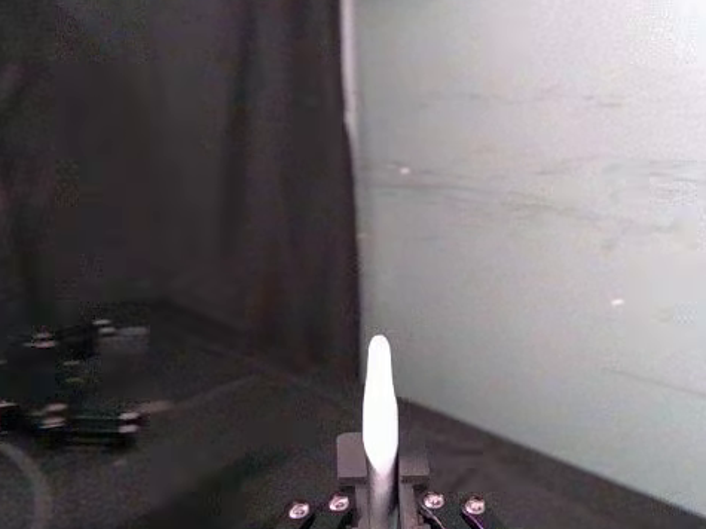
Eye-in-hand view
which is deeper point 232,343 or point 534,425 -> point 534,425
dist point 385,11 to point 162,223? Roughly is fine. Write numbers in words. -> four hundred sixty-two millimetres
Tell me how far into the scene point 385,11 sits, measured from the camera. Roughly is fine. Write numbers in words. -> eight hundred fifty-two millimetres
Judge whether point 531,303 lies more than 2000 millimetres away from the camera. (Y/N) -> N
